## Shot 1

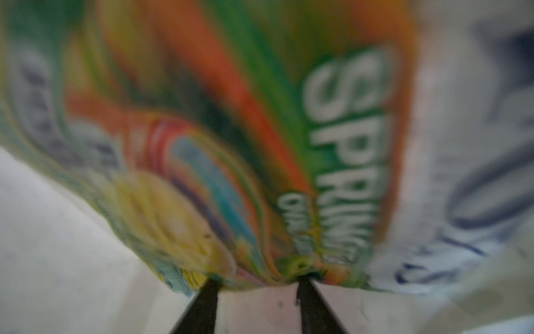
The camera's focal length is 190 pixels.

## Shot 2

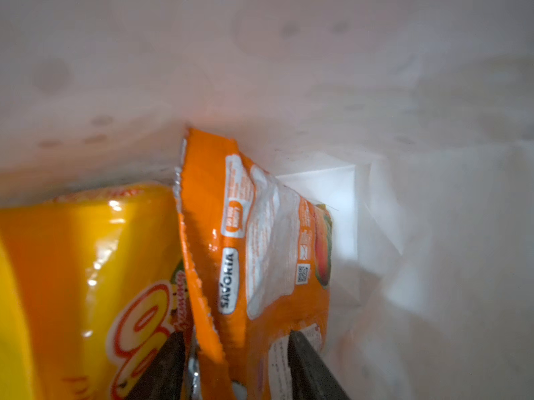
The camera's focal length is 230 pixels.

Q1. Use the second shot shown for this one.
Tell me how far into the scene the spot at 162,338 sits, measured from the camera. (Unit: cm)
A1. 7.5

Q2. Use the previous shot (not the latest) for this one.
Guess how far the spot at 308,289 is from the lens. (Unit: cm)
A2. 8.0

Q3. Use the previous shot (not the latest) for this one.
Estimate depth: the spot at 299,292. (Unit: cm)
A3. 8.5

